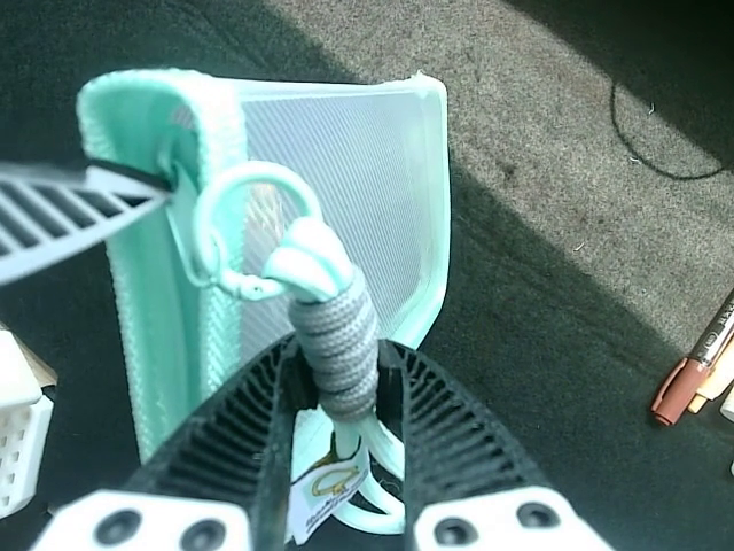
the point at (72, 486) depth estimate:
27.9 centimetres
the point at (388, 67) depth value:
32.6 centimetres
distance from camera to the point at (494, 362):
30.3 centimetres
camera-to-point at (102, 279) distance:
29.6 centimetres
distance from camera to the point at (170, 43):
32.0 centimetres
